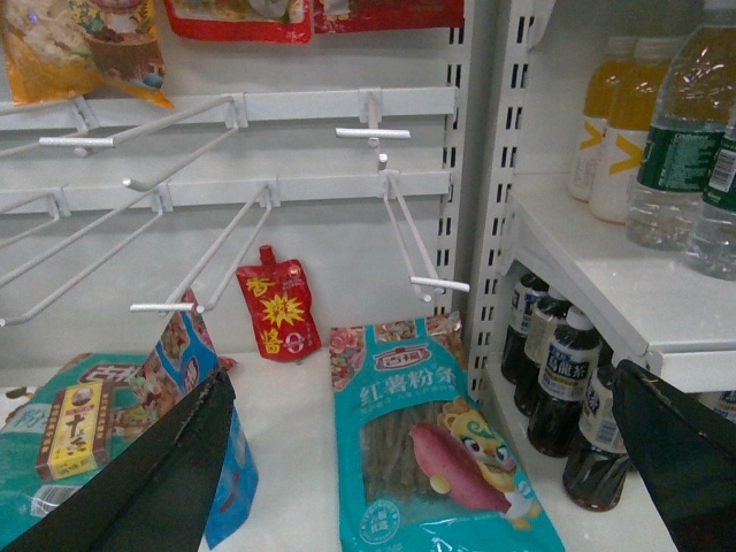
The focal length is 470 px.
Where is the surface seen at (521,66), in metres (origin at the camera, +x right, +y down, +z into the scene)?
(0.174, -0.267, 0.546)

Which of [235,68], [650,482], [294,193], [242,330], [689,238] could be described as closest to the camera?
[650,482]

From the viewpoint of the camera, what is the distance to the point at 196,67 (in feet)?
1.665

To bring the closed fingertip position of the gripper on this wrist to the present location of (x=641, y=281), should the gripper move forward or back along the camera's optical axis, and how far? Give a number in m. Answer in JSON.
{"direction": "forward", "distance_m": 0.300}

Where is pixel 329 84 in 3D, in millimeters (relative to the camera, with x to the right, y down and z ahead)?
(-54, -238, 532)

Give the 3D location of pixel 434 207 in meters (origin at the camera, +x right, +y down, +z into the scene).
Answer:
(0.079, -0.112, 0.635)

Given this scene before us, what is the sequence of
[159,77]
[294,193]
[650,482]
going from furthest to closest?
1. [294,193]
2. [159,77]
3. [650,482]

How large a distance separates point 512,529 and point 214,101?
1.722ft

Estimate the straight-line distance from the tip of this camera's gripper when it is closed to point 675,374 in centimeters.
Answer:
29.9

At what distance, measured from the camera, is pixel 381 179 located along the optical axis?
1.881 feet

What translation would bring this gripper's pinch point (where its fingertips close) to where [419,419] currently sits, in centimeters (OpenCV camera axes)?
(4.1, 12.7, 43.0)

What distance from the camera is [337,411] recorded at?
1.910 feet

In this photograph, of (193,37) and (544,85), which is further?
(544,85)

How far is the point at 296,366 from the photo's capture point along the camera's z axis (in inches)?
27.02

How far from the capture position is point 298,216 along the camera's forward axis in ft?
2.017

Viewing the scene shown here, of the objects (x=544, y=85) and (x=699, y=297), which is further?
(x=544, y=85)

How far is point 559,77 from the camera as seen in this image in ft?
1.811

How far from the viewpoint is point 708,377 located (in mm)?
322

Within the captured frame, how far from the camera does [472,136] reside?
61.0cm

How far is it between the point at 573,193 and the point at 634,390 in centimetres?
54.7

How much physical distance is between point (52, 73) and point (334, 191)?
312mm

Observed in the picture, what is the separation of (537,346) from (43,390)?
2.077ft

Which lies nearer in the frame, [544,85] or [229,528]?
[229,528]

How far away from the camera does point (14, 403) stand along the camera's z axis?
61.5 centimetres

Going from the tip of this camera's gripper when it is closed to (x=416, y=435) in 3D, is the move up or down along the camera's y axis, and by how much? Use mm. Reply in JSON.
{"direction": "down", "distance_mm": 139}

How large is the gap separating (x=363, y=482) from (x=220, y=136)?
42.7cm

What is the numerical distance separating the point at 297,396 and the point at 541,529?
0.341 m
